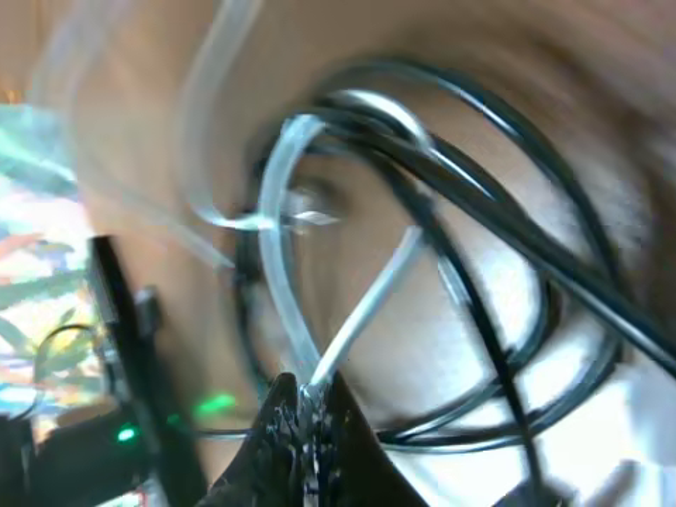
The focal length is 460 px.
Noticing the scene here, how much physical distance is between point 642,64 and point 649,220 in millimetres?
28

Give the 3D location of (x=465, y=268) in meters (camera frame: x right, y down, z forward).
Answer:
(0.033, 0.004, 0.124)

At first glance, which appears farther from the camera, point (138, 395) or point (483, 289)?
point (138, 395)

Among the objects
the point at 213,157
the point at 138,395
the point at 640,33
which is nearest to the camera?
the point at 640,33

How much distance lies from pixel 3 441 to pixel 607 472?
34.6cm

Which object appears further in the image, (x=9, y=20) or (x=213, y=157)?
(x=9, y=20)

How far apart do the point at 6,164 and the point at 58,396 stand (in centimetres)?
86.7

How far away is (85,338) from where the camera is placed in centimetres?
116.5

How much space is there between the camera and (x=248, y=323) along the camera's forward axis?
0.743 ft

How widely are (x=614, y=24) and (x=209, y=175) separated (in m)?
0.190

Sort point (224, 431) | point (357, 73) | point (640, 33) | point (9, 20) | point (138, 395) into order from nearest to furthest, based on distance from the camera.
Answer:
point (640, 33) → point (357, 73) → point (224, 431) → point (138, 395) → point (9, 20)

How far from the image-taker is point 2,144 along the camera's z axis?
69.1 cm

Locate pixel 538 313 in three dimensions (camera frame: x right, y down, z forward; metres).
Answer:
(0.046, 0.014, 0.110)

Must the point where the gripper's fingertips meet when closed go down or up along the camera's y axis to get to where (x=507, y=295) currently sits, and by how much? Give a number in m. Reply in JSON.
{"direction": "up", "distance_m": 0.024}

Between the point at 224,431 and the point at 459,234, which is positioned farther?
the point at 224,431

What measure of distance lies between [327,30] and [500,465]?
140 mm

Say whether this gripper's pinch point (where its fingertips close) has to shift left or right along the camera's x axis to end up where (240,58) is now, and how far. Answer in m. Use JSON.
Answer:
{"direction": "left", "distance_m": 0.034}

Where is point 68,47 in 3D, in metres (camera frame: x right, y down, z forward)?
(-0.298, -0.228, 0.476)

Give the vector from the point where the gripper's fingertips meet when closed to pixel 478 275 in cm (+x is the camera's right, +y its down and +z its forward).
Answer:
(4.5, -2.9, 2.8)

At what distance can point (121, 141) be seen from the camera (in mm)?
360

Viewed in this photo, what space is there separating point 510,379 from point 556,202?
44mm

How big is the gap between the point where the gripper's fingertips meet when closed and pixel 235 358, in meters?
0.160

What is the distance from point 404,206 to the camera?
0.444ft

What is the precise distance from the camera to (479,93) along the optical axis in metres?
0.111

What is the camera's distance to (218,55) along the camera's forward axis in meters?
0.208

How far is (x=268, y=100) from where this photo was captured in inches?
7.17

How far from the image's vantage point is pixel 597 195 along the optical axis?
0.095 m
